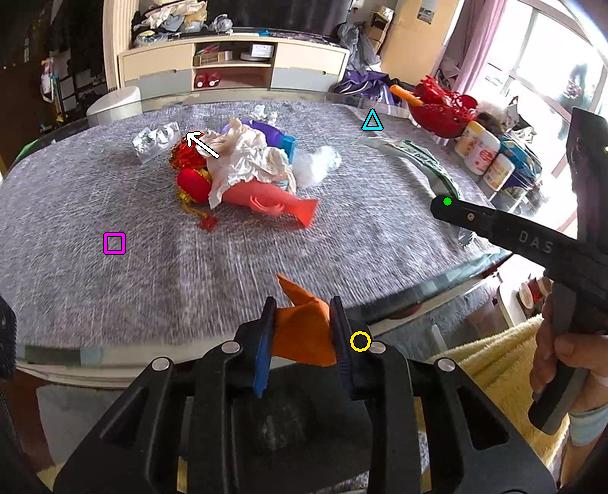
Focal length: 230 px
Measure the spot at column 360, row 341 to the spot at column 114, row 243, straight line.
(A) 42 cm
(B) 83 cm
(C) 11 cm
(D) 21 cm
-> (D)
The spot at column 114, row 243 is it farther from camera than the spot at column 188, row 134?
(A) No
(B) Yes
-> (A)
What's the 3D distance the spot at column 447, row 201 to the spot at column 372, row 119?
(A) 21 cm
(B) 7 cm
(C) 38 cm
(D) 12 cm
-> (C)
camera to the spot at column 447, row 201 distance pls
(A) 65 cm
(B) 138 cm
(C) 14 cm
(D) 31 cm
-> (C)
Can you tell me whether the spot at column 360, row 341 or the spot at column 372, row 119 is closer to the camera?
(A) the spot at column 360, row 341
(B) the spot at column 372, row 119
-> (A)
